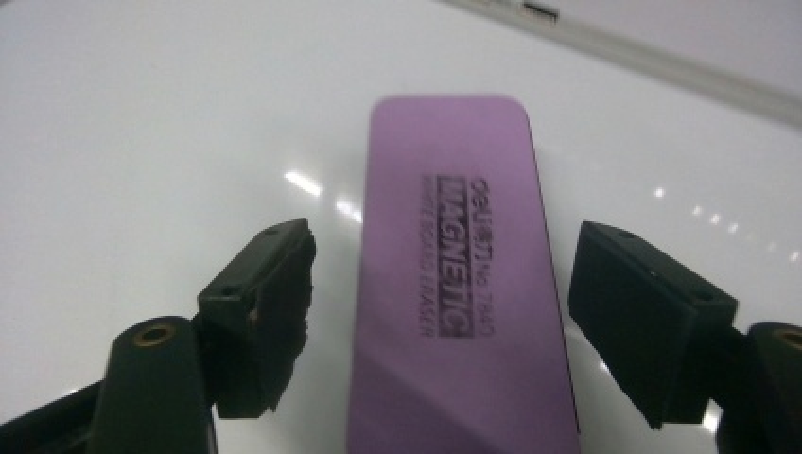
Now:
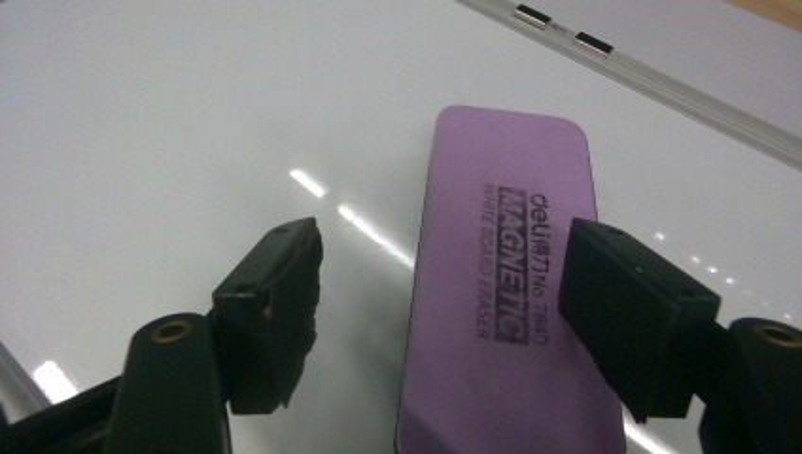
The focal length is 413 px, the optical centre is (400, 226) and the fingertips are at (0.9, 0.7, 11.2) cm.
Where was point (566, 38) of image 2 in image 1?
[511, 12]
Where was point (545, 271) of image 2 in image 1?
[489, 259]
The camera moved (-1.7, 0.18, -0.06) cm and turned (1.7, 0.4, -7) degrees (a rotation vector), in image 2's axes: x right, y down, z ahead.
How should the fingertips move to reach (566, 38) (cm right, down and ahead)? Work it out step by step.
In image 1: (511, 12)
Lens distortion: small
Without the rotation = (511, 12) rotated by (-1.7, -0.4, 7) degrees = (530, 42)
Parallax in x = 530 - 566 = -36 px
Pixels from centre = 530 - 400 = 130 px
Depth = (focal length * move right - pixels from centre * move ahead) / parallax = (413 * (-1.7) - 130 * (-0.06)) / (-36) = (-702.1 - (-7.8)) / (-36) = -694.3 / (-36) = 19.3 cm
Right of the camera = (x - centre x) * depth / focal length = (566 - 400) * 19.3 / 413 = 7.8 cm
Down from the camera = (y - centre y) * depth / focal length = (38 - 226) * 19.3 / 413 = -8.8 cm
From the fingertips = (right, down, depth) - fingertips = (7.8, -8.8, 19.3) - (0.9, 0.7, 11.2) = (6.9, -9.5, 8.1) cm
Between the fingers? no
